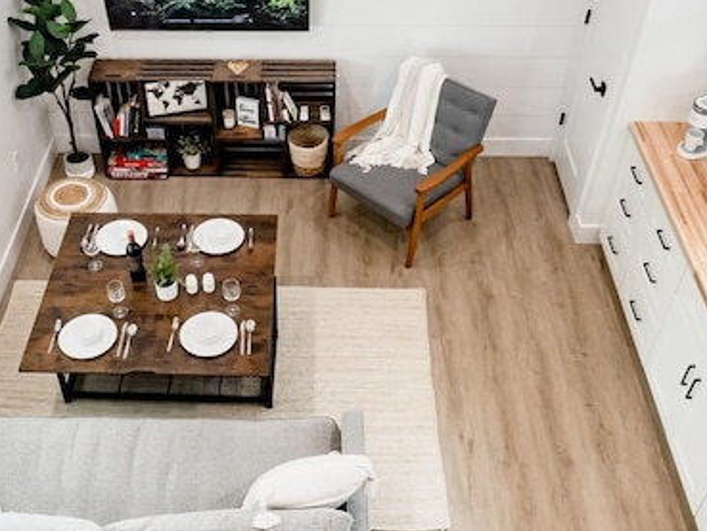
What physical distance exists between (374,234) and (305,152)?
2.22ft

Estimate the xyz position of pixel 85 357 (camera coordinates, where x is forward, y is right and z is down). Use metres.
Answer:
(3.39, -1.15, 0.40)

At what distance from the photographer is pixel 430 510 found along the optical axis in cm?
346

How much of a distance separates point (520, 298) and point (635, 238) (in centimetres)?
68

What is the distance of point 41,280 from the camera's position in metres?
4.37

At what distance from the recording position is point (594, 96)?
4.43m

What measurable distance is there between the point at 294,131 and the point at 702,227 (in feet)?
8.07

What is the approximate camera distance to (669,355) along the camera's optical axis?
3.64m

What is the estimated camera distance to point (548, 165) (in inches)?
207

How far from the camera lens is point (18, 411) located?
373 centimetres

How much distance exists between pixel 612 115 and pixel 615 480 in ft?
5.90

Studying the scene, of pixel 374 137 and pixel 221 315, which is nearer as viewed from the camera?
pixel 221 315

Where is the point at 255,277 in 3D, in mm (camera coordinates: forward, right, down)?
(3778, -467, 55)

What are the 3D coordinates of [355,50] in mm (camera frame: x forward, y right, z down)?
(4763, 8, -1279)

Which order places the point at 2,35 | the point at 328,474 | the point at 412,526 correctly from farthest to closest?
the point at 2,35, the point at 412,526, the point at 328,474

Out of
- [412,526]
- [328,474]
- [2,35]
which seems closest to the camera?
[328,474]

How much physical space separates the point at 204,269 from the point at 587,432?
1959 millimetres

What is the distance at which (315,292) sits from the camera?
14.3 ft

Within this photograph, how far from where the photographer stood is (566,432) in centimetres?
377

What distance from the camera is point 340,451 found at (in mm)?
3183

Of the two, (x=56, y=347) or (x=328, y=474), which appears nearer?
(x=328, y=474)

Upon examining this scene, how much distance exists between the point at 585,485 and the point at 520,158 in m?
2.41
